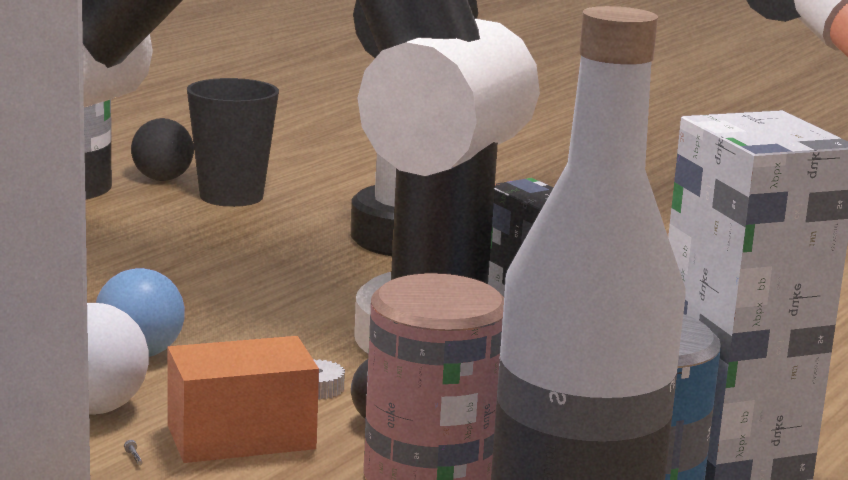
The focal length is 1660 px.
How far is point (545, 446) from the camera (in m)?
0.690
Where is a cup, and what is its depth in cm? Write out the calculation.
Position in the image: (232, 138)
Endpoints: (233, 78), (233, 206)
Size in pixels = 206 − 78 = 128 px
Physical size ≈ 11.1 cm
Depth = focal length × physical size / size in pixels = 1660 × 11.1 / 128 = 144.0 cm
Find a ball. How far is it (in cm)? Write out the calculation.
Position in the image: (147, 305)
Endpoints: (117, 275), (177, 336)
Size in pixels = √((177 − 117)² + (336 − 275)²) = 86 px
Physical size ≈ 5.4 cm
Depth = focal length × physical size / size in pixels = 1660 × 5.4 / 86 = 104.2 cm
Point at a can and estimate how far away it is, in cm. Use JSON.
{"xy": [432, 378], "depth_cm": 86.1}
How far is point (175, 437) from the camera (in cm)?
94.5
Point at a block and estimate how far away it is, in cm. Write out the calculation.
Position in the image: (242, 398)
Endpoints: (168, 405), (317, 393)
Size in pixels = √((317 − 168)² + (405 − 393)²) = 149 px
Physical size ≈ 8.6 cm
Depth = focal length × physical size / size in pixels = 1660 × 8.6 / 149 = 95.8 cm
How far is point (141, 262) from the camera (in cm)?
121.8
